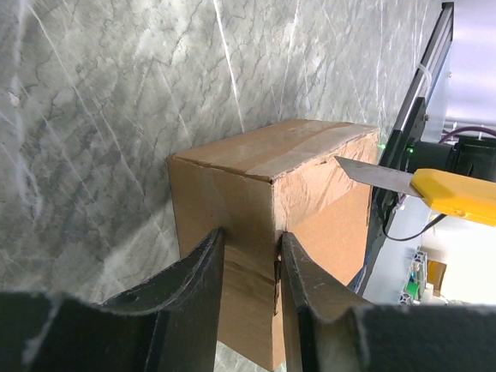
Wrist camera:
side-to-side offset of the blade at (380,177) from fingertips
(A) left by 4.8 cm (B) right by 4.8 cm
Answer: B
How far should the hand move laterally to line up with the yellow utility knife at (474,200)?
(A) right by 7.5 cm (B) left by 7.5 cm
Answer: A
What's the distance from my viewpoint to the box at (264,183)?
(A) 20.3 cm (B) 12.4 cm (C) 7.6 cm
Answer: B
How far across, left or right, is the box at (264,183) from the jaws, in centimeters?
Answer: right by 0.5 cm
